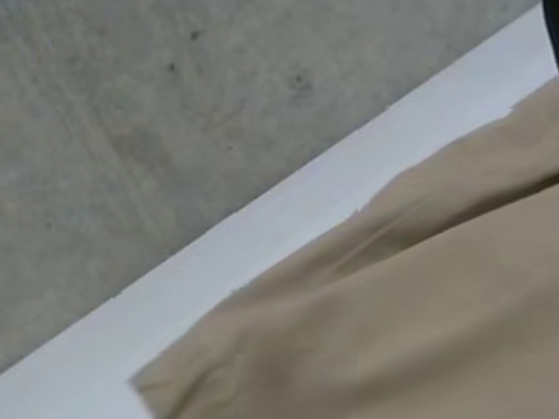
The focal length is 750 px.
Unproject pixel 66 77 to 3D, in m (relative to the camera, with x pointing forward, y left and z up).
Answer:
(0.662, 0.191, 0.118)

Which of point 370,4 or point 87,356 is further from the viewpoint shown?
point 370,4

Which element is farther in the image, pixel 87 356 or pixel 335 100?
pixel 335 100

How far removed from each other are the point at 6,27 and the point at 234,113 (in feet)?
0.739

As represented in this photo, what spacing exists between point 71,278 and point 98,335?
3.48 inches

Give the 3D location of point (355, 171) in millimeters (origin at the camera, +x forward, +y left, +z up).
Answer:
(660, -65, 33)

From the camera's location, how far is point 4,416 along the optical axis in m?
0.552

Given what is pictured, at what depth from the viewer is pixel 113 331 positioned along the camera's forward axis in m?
0.594

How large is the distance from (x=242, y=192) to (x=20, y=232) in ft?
0.708

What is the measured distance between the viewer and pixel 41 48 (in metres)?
0.652

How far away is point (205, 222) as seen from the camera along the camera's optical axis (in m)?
0.726

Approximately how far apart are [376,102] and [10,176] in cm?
38.5

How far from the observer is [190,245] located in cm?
71.0

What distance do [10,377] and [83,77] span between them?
27.0 cm

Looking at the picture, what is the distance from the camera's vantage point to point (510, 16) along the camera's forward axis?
886 millimetres

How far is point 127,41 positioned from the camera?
2.252 feet

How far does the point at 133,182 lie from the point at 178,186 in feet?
0.148

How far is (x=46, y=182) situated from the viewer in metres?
0.658

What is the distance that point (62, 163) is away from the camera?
0.663m

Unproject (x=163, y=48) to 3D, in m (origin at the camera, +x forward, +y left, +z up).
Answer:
(0.702, 0.110, 0.151)
